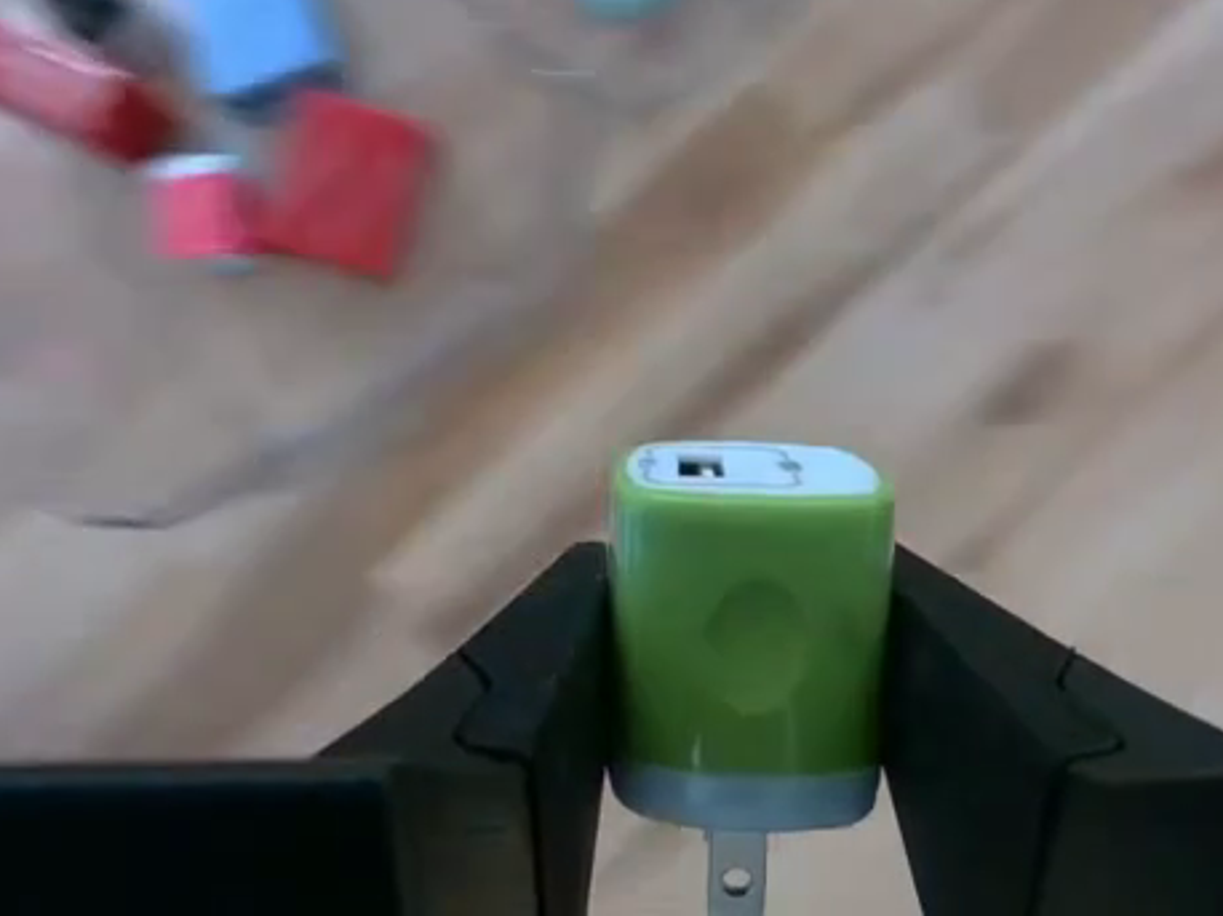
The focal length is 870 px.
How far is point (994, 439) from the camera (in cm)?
31.1
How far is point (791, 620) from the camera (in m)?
0.09
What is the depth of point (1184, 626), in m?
0.30
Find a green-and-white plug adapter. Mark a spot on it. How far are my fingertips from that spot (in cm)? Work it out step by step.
Where the fingertips would meet: at (724, 594), depth ≈ 11.0 cm
Green-and-white plug adapter: at (754, 519), depth ≈ 8.4 cm
Forward = object depth − fingertip depth = 8.4 − 11.0 = -2.6 cm
Right of the fingertips ≈ 0.1 cm
Down from the fingertips ≈ -1.2 cm
Total distance = √(forward² + right² + down²) = √((-2.6)² + 0.1² + (-1.2)²) = 2.9 cm
